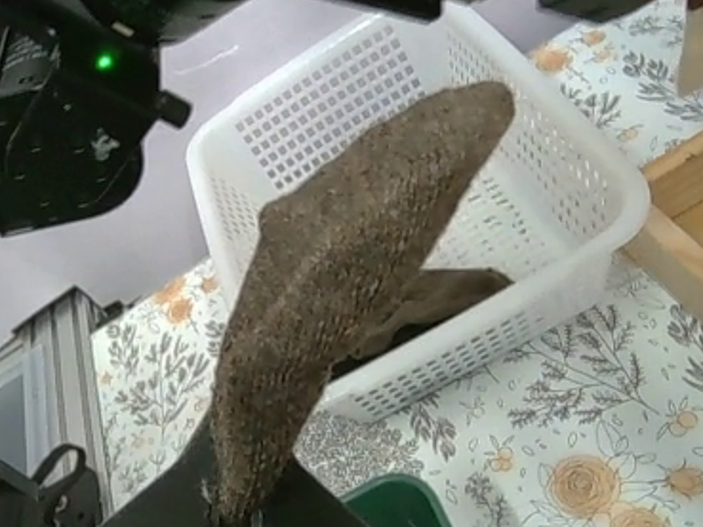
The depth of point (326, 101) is 70 cm.
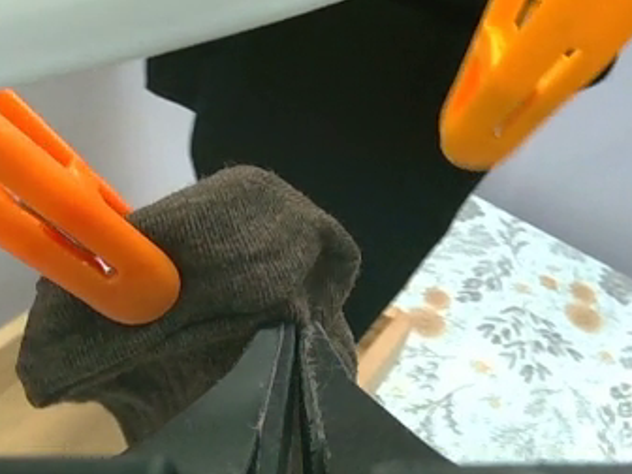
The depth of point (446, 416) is 63 cm.
